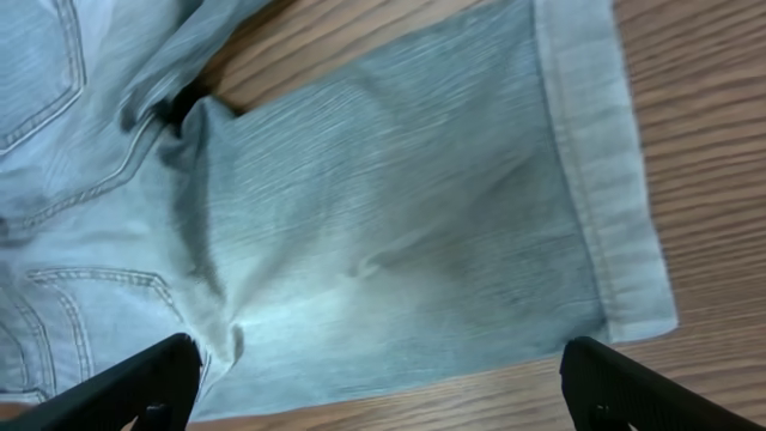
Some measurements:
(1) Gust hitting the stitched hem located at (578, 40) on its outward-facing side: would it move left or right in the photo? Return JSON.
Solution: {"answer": "left"}
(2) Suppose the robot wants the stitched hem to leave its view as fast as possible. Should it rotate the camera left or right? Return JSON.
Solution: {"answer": "left"}
